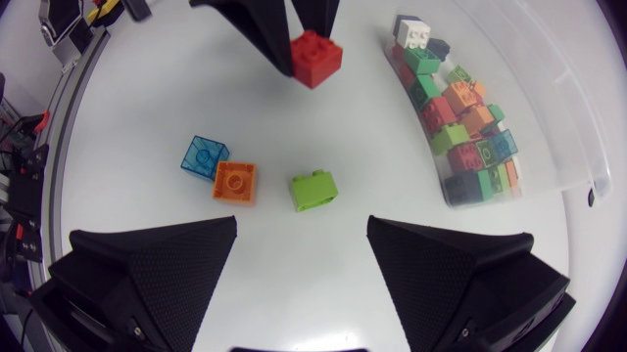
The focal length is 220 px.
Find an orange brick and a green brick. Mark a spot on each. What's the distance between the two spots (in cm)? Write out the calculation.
Orange brick: at (235, 183), depth ≈ 17.8 cm
Green brick: at (313, 190), depth ≈ 16.2 cm
Gap across the image ≈ 6.4 cm
Depth gap = 17.8 − 16.2 = 1.6 cm
Total distance = √(gap across the image² + depth gap²) = √(6.4² + 1.6²) = 6.6 cm
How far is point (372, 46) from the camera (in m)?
0.269
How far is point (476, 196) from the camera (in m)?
0.153
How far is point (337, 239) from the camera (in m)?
0.181
